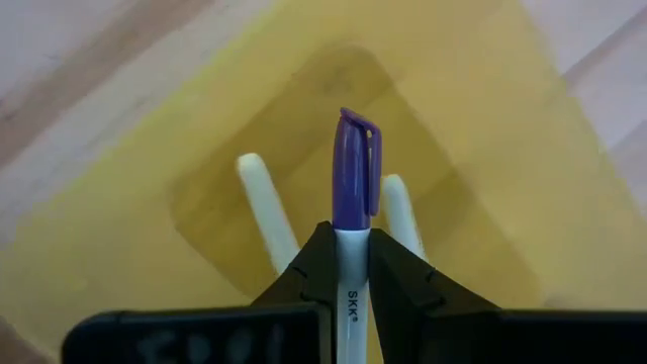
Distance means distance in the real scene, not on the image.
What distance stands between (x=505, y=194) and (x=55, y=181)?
0.195 meters

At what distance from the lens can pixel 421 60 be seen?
0.455ft

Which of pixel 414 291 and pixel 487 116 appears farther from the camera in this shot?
pixel 487 116

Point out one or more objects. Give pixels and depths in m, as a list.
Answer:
- marker (353, 173): 0.101 m

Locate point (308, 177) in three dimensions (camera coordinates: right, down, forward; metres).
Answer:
(-0.007, -0.003, 0.139)

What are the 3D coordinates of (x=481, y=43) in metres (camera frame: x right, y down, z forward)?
(0.068, -0.061, 0.141)

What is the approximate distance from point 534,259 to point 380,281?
0.390 feet

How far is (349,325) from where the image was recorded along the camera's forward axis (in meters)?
0.101

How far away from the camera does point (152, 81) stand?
127 millimetres

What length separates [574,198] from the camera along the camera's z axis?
16.0 centimetres

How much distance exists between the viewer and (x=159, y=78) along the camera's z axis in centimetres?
12.7

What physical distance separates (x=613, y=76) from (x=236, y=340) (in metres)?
0.197

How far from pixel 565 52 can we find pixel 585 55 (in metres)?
0.011

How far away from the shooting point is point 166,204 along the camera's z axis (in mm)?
134

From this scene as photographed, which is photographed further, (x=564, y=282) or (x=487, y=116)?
(x=564, y=282)

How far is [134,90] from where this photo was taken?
127 mm

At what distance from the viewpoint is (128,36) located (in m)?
0.123

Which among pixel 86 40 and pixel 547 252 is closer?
pixel 86 40
